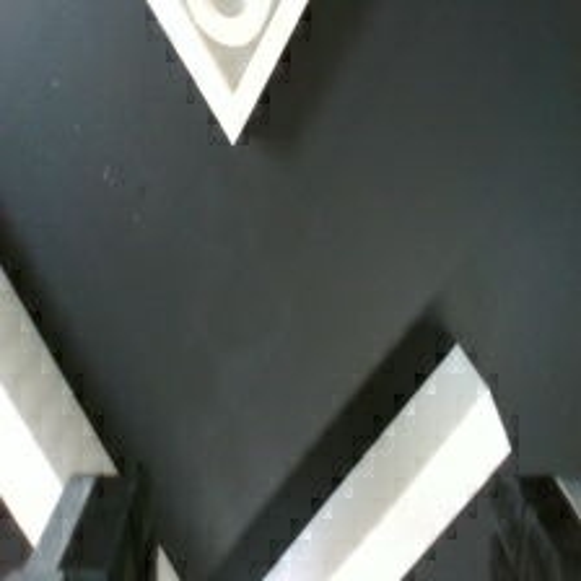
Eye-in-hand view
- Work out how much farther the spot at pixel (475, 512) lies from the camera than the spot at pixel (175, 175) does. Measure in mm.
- 37 mm
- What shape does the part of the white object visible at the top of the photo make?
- It makes a V shape, with its point facing down.
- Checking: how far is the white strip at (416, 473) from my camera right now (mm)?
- 170 mm
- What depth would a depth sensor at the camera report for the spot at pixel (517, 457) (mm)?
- 205 mm
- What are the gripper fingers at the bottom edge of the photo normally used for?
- They are normally used for grasping and holding objects.
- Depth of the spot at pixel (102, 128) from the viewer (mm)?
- 168 mm
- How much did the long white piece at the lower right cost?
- The photo doesn't show its price, so I can't tell.
